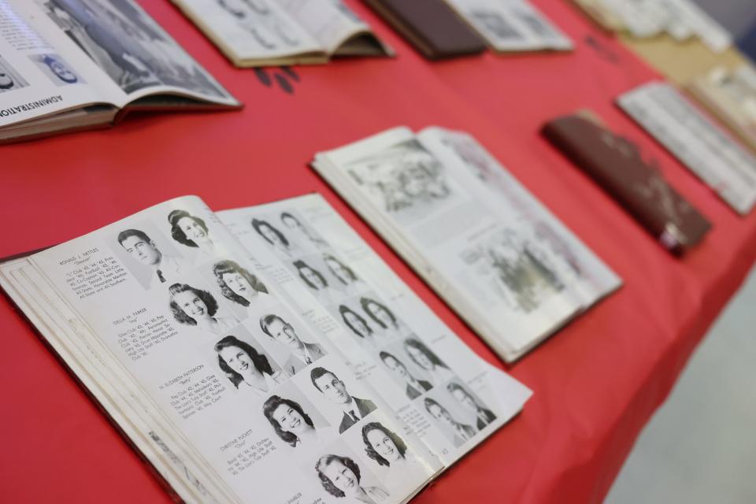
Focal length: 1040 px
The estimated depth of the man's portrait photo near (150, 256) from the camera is 62.0 centimetres.
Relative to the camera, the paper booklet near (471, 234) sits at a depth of 81.6 centimetres.
